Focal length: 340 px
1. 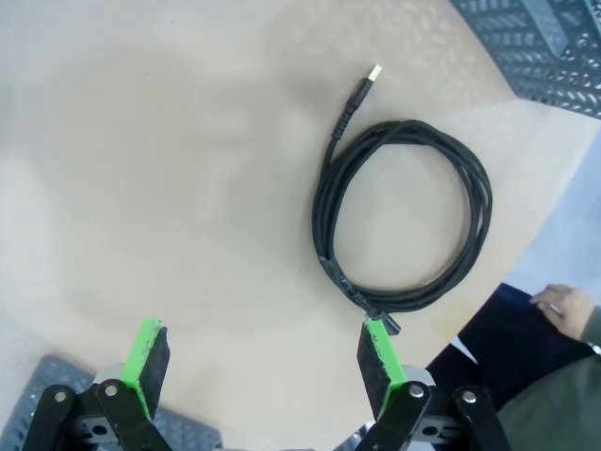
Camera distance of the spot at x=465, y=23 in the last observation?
about 224 mm
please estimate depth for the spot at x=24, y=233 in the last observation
about 198 mm
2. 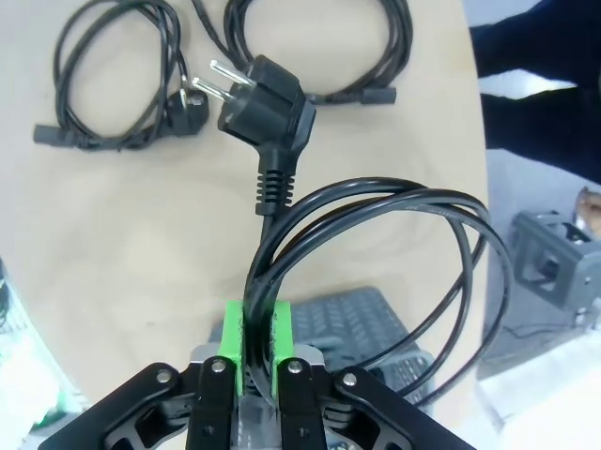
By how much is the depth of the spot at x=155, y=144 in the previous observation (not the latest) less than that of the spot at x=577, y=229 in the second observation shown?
948 mm
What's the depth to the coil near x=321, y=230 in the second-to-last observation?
about 238 mm
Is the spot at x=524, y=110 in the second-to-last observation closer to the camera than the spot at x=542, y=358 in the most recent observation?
yes
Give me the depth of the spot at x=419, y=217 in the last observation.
about 343 mm
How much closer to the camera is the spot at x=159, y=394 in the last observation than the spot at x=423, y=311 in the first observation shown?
222 mm
